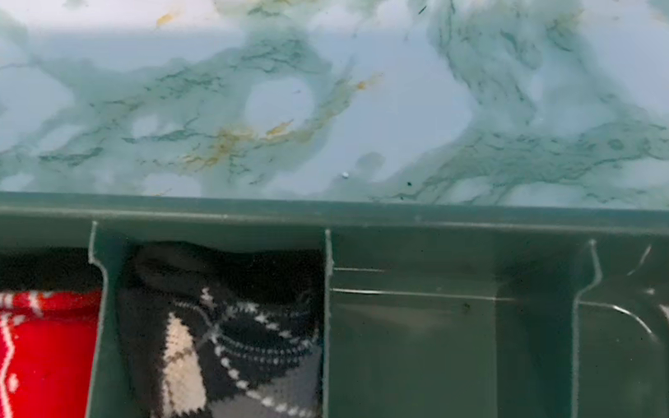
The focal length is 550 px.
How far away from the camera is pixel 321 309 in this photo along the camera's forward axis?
151 mm

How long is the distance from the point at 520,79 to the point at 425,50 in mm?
37

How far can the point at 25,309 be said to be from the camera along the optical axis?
0.15 meters

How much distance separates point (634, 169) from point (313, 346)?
142mm

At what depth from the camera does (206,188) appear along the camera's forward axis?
0.22 metres

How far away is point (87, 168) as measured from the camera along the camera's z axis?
217mm

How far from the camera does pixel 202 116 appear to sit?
8.73 inches

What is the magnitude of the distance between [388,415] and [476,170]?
0.09 m

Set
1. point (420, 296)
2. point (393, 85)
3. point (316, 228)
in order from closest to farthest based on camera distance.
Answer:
1. point (316, 228)
2. point (420, 296)
3. point (393, 85)

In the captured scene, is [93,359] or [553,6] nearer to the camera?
[93,359]

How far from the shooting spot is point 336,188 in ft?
0.71

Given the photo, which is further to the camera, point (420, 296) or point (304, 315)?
point (420, 296)

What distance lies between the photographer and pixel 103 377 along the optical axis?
0.14 meters

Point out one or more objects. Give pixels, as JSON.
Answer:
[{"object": "green divided tray", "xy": [194, 212]}]

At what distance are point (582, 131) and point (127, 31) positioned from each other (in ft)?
0.60

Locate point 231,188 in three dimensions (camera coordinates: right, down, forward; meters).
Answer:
(-0.041, -0.007, 0.216)

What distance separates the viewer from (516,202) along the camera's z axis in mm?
216

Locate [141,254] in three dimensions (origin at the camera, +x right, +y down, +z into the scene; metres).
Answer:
(-0.054, 0.012, 0.146)
